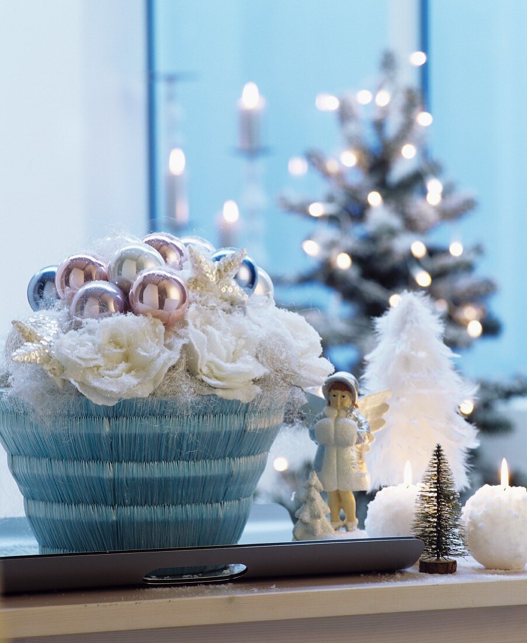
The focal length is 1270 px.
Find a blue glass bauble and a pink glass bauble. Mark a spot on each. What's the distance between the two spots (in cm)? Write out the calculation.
Blue glass bauble: pixel (243, 271), depth ≈ 136.6 cm
Pink glass bauble: pixel (159, 295), depth ≈ 124.5 cm
Difference in the image plane ≈ 8.6 cm
Depth difference = 136.6 - 124.5 = 12.1 cm
Total distance = √(difference in the image plane² + depth difference²) = √(8.6² + 12.1²) = 14.8 cm
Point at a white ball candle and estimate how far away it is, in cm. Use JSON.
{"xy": [392, 509], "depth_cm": 136.8}
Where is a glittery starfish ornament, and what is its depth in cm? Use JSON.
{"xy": [38, 345], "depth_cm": 122.6}
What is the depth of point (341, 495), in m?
1.40
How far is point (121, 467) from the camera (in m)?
1.24
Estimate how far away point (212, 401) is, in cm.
124.5
